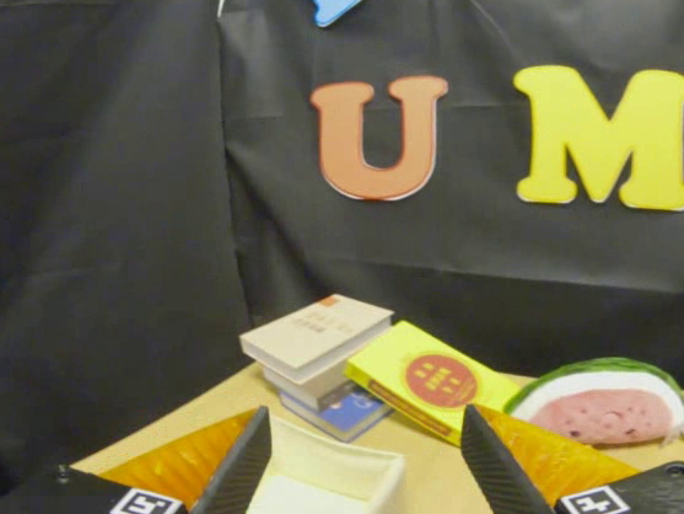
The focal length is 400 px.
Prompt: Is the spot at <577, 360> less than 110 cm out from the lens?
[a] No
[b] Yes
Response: [b]

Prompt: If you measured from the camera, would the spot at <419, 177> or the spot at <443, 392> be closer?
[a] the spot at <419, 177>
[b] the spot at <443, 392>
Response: [b]

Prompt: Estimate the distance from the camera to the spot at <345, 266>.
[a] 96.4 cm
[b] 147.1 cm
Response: [a]

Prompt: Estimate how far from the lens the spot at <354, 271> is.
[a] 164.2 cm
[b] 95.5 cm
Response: [b]

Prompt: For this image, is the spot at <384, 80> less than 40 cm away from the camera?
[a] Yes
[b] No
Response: [b]

